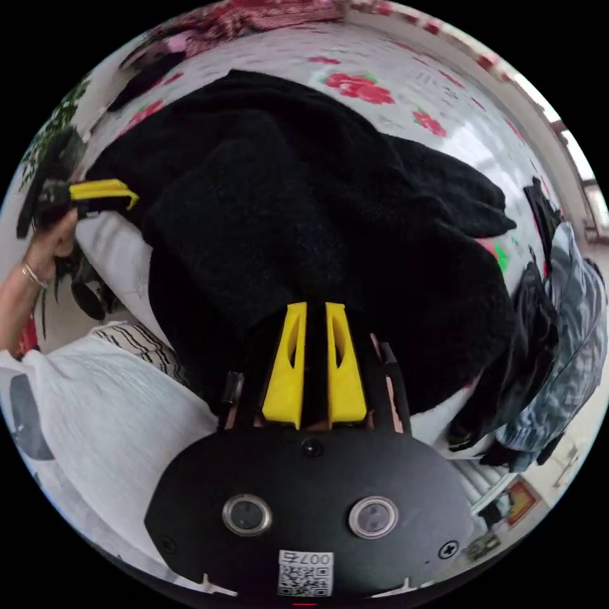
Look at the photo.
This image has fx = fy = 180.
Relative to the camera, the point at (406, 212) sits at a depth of 17.0 cm.
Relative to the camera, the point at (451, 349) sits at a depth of 13.6 cm.
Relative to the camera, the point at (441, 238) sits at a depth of 15.4 cm.
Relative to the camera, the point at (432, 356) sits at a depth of 14.8 cm.
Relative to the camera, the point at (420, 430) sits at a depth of 24.3 cm.
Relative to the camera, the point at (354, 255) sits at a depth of 18.8 cm.
